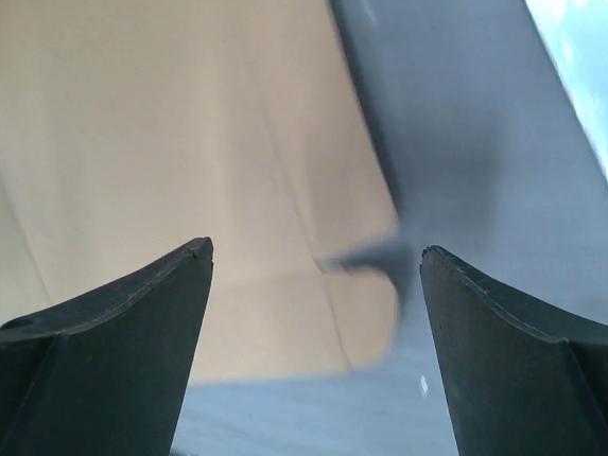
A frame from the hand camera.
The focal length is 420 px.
Does reaching the cardboard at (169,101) mean moving the hand left or right? Answer in JSON.
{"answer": "left"}
How far in front of the end effector tip, along its axis, is the cardboard? In millimeters, please. Answer in JSON.
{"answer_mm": 125}
